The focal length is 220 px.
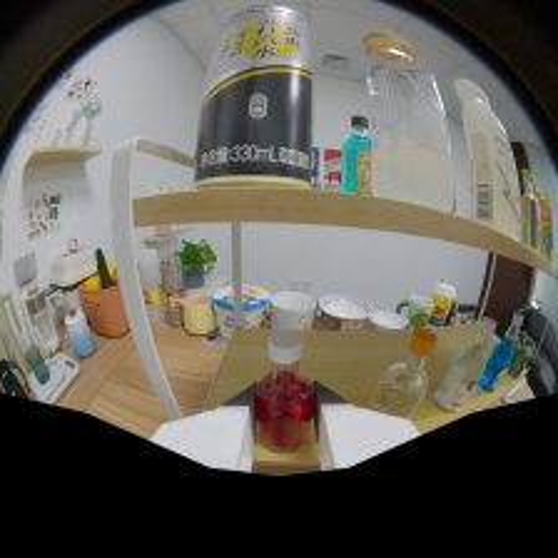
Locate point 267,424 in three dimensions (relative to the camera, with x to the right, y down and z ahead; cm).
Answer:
(-0.7, 8.5, 10.8)

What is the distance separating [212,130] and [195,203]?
0.110ft

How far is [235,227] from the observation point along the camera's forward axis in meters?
0.26

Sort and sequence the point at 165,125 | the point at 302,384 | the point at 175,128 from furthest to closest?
the point at 175,128 > the point at 165,125 > the point at 302,384

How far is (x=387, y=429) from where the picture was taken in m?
0.06

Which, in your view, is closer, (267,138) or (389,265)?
(267,138)

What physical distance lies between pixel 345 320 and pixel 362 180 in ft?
1.26

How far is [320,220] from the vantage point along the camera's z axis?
64mm

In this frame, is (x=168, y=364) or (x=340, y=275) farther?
(x=340, y=275)

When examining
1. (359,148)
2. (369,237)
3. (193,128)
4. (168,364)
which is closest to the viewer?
(359,148)

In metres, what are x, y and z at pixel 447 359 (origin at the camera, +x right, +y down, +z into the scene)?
(0.227, 0.107, 0.212)

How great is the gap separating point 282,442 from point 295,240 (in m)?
1.84

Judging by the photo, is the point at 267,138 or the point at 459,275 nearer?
the point at 267,138

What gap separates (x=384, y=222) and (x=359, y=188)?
137mm

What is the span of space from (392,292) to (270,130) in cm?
227.5

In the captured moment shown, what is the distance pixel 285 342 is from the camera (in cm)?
10.1

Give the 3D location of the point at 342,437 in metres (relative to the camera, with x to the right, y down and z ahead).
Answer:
(0.025, 0.062, 0.066)

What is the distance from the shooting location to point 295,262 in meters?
1.96

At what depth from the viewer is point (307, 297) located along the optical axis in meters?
0.57

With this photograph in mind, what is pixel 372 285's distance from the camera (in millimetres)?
1997

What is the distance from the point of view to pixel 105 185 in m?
0.68

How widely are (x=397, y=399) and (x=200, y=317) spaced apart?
497mm

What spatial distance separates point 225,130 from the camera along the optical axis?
65mm
